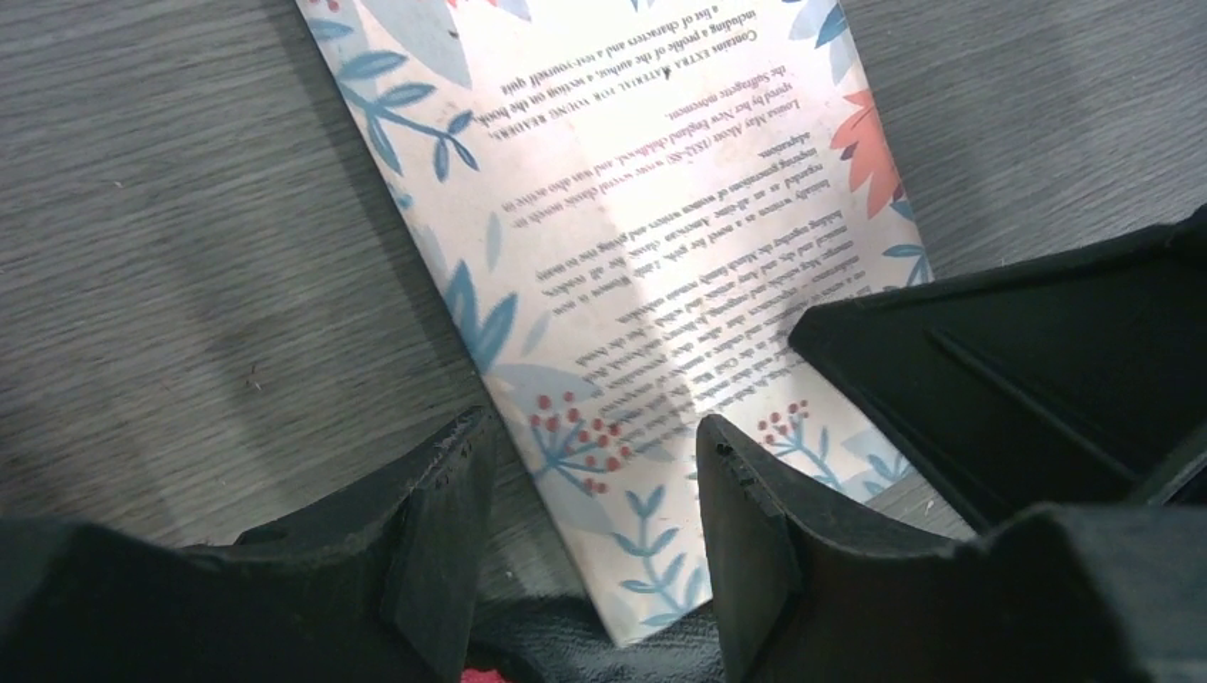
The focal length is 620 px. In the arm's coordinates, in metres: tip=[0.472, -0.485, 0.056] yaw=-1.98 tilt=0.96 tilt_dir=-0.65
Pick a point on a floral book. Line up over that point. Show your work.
Floral book: pixel (626, 145)
Spot straight below the gripper: (586, 418)
Offset right in the image ≈ 0.008 m
Offset up in the image ≈ 0.067 m
Image right, in the arm's axes = (cos(yaw), sin(yaw)) = (cos(-1.98), sin(-1.98)) = (-0.398, -0.917)
Image up, in the arm's axes = (-sin(yaw), cos(yaw)) = (0.917, -0.398)
Move = offset right * image right + offset up * image up = 0.008 * (-0.398, -0.917) + 0.067 * (0.917, -0.398) = (0.058, -0.034) m
Target = tip + move = (0.472, -0.485) + (0.058, -0.034) = (0.530, -0.519) m
Length of the move = sqrt(0.058^2 + (-0.034)^2) = 0.067 m
Lined up already (within 0.02 m)? 0.067 >= 0.02, so no
